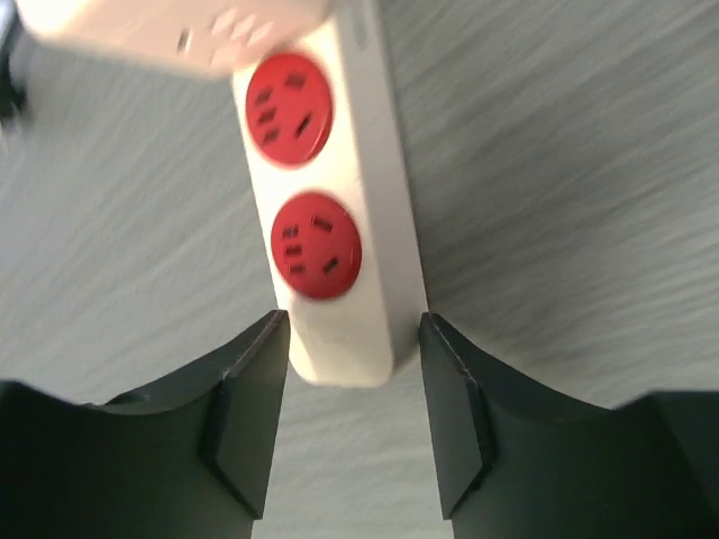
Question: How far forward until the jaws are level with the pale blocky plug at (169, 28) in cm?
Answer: 3.6 centimeters

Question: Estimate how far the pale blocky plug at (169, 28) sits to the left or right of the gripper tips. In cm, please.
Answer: 4.6 centimeters left

